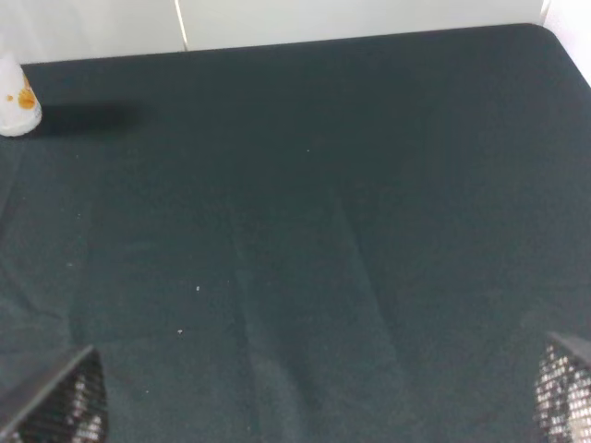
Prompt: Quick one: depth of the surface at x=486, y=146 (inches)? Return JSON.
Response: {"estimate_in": 20.0}

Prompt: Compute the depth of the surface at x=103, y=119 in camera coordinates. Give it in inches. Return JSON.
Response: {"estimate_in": 21.2}

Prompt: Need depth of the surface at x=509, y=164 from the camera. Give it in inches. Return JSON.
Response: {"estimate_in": 19.4}

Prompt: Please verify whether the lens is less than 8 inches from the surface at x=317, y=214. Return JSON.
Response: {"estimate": false}

